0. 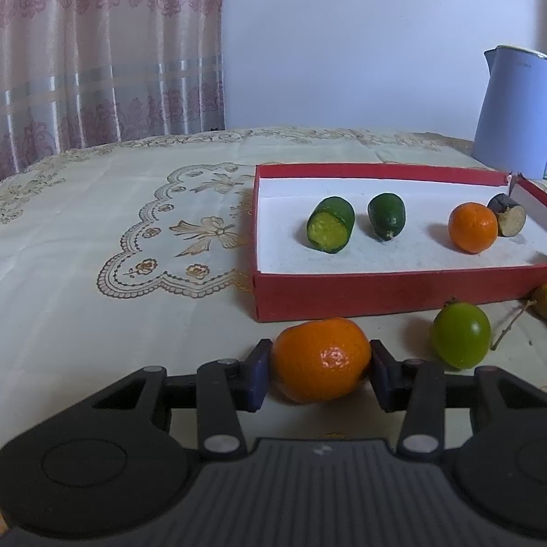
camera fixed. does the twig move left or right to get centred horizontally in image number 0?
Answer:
left
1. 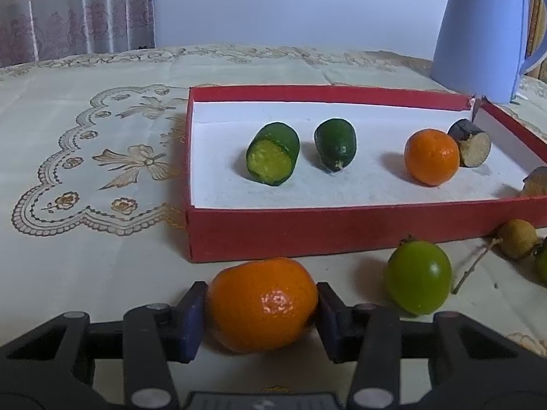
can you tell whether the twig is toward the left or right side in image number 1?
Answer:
right
